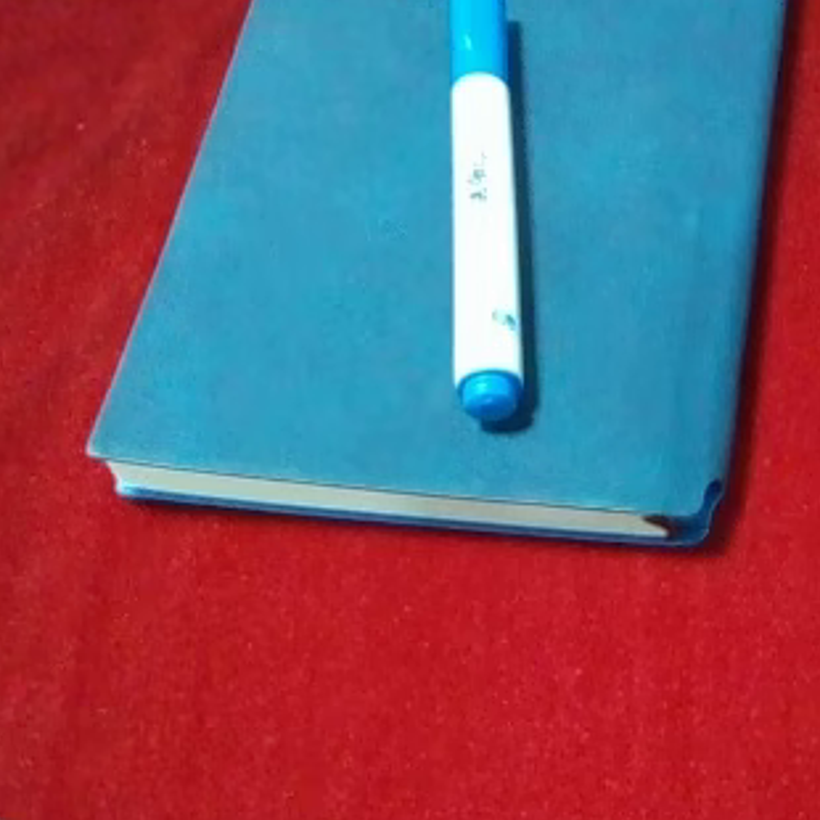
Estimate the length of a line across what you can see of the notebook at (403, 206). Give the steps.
True size: about 15.1 cm
Edge pixels: (189, 185), (760, 242)
Apparent size = sqrt((760 - 189)^2 + (242 - 185)^2) = 574 px
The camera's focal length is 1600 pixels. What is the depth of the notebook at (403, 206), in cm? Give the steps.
Depth = focal length * true size / apparent size = 1600 * 15.1 / 574 = 42.1 cm
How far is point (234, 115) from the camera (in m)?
0.44
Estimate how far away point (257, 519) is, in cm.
39.1
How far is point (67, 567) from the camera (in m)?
0.39
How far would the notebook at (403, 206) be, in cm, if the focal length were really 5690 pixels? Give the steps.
Depth = focal length * true size / apparent size = 5690 * 15.1 / 574 = 149.7 cm
